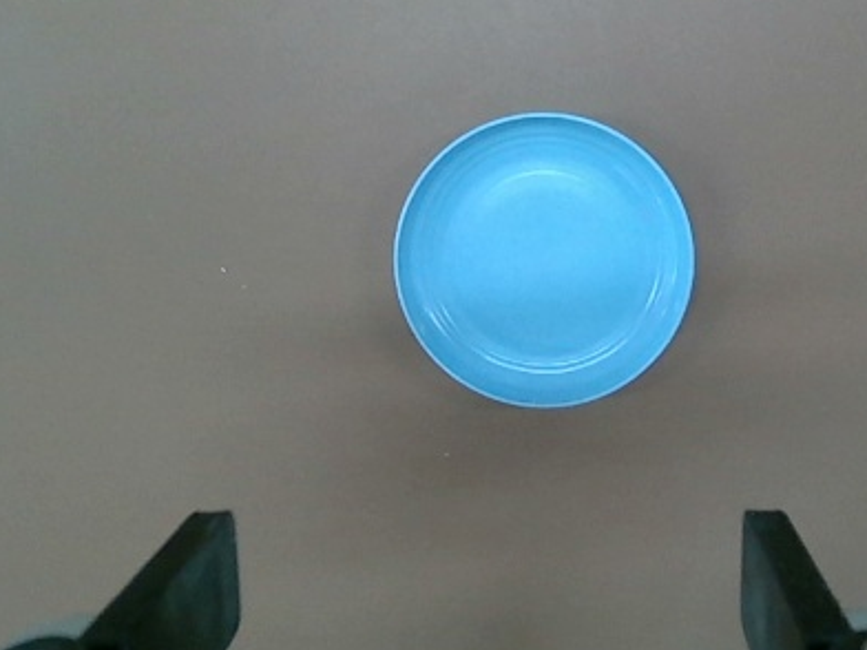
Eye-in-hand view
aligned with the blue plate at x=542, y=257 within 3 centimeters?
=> Yes.
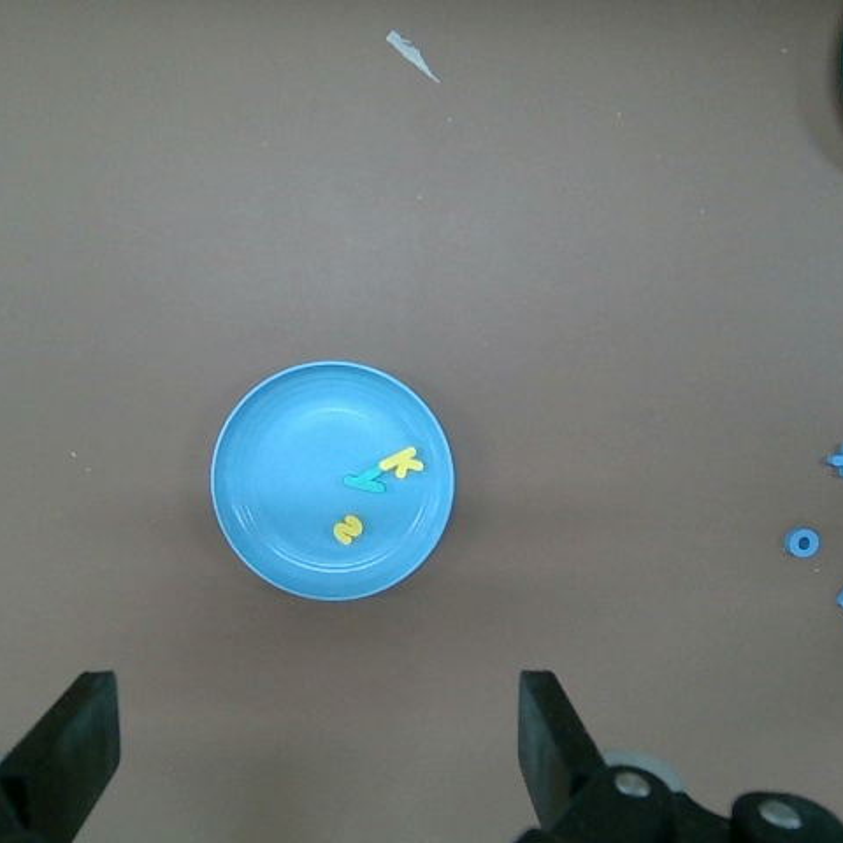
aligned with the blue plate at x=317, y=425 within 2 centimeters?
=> No.
